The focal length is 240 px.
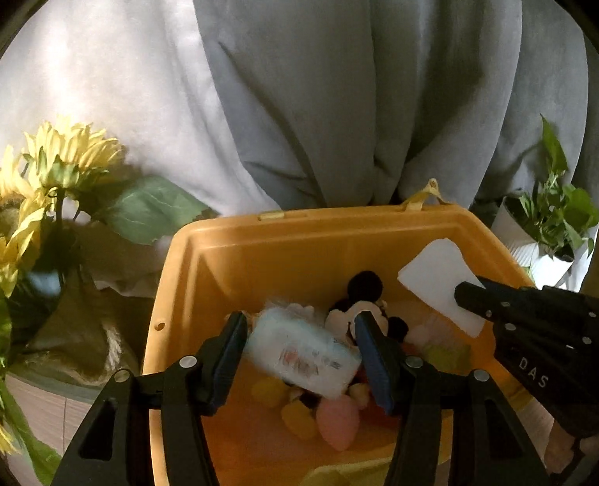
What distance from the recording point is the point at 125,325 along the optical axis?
0.24 metres

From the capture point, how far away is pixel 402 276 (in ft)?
0.56

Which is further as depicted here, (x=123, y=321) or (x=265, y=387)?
(x=123, y=321)

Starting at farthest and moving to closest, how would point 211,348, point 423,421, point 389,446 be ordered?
point 389,446, point 211,348, point 423,421

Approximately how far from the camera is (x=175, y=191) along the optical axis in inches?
7.39

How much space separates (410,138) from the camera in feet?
0.77

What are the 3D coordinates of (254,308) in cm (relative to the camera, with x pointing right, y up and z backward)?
(-4.4, -6.4, -22.9)

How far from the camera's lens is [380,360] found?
7.9 centimetres

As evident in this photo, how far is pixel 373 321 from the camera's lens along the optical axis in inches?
4.09

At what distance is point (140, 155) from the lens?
17.0 cm

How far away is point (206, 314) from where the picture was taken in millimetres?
162

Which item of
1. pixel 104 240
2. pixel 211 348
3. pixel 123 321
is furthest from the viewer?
pixel 123 321

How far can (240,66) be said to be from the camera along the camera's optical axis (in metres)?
0.18

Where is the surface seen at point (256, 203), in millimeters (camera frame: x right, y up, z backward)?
(-51, 47, -277)

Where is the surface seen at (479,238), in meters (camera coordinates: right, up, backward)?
(0.183, 0.007, -0.194)

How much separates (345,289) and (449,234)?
12.9cm

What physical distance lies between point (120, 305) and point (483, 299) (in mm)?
410

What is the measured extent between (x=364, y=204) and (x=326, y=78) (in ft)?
0.50

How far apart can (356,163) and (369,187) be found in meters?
0.04

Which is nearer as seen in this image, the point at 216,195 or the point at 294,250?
the point at 294,250

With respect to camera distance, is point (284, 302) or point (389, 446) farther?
point (284, 302)

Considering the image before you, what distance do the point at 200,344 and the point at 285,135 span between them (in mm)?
214

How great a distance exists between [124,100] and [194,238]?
0.438 feet
